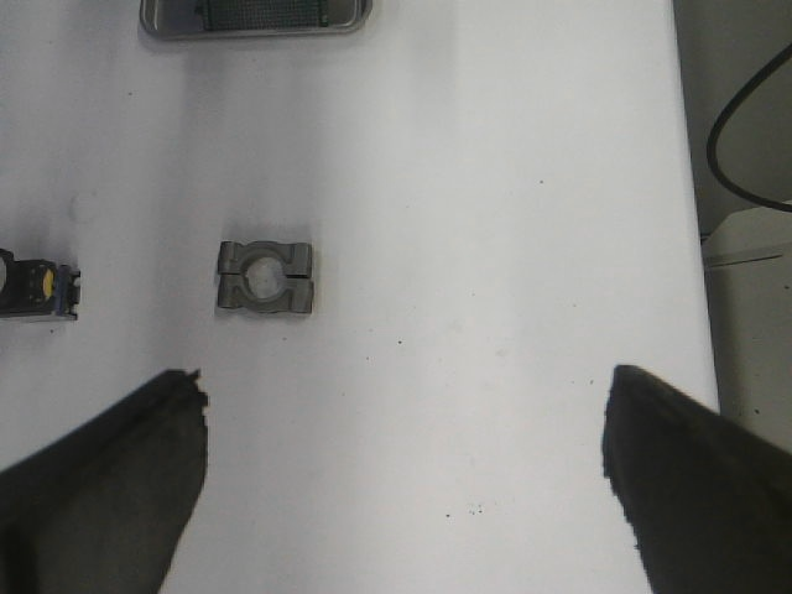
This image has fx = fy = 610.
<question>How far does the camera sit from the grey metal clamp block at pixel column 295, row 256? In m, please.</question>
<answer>0.337 m</answer>
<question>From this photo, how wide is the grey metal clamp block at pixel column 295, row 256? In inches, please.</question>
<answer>1.9 in</answer>
